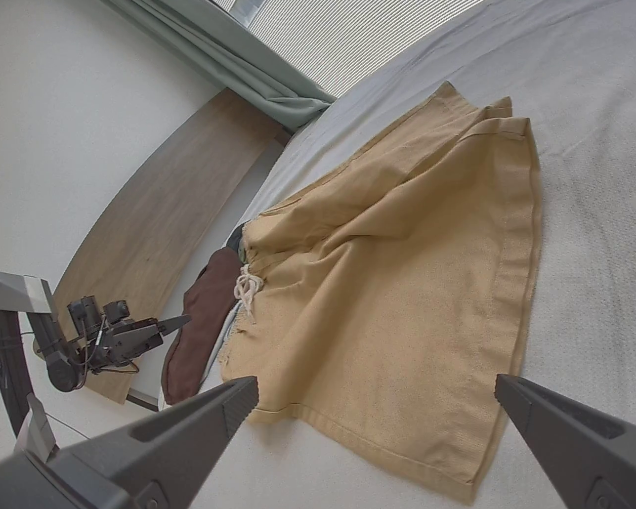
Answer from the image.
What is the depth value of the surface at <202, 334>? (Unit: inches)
19.9 inches
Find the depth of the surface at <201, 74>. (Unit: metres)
1.179 metres
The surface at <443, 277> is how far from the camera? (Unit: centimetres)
16.5 centimetres
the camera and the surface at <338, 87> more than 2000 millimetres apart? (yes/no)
no
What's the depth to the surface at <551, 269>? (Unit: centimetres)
10.2 centimetres
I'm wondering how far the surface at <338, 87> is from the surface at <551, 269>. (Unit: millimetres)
1363 millimetres
